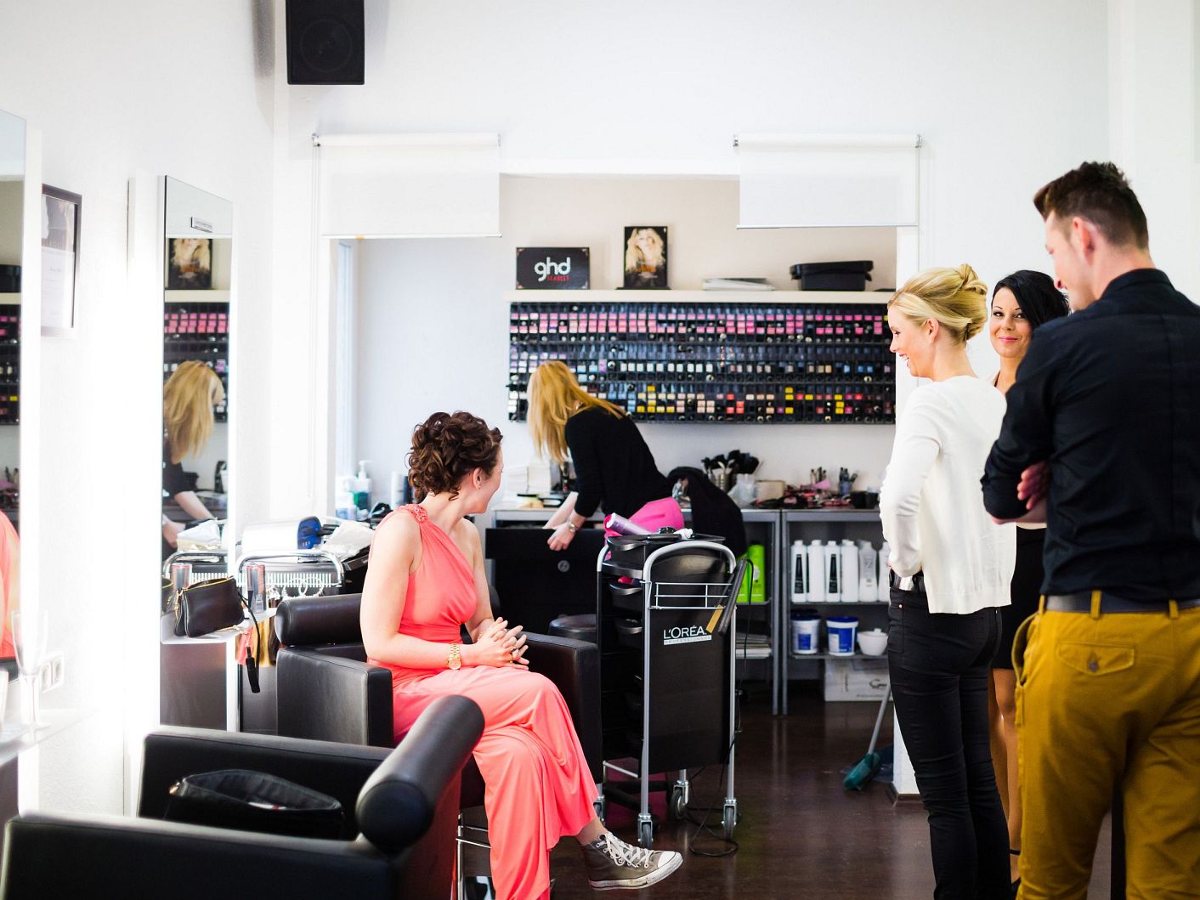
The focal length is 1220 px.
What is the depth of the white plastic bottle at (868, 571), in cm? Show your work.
Edge pixels: (867, 541), (868, 602)
Real size: about 32.7 cm
Size in pixels = sqrt((868 - 867)^2 + (602 - 541)^2) = 61 px
Distance from the camera = focal length * real size / size in pixels = 1220 * 32.7 / 61 = 654.0 cm
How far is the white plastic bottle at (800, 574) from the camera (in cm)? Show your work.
Edge pixels: (800, 539), (799, 602)
Real size: about 33.5 cm
Size in pixels = sqrt((800 - 799)^2 + (602 - 539)^2) = 63 px
Distance from the camera = focal length * real size / size in pixels = 1220 * 33.5 / 63 = 648.7 cm
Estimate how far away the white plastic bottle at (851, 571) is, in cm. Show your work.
Edge pixels: (850, 540), (850, 602)
Real size: about 33.0 cm
Size in pixels = 602 - 540 = 62 px
Distance from the camera = focal length * real size / size in pixels = 1220 * 33.0 / 62 = 649.4 cm
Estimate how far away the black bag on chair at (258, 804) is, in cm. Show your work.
Edge pixels: (169, 791), (345, 812)
Real size: about 28.6 cm
Size in pixels = sqrt((345 - 169)^2 + (812 - 791)^2) = 177 px
Distance from the camera = focal length * real size / size in pixels = 1220 * 28.6 / 177 = 197.1 cm
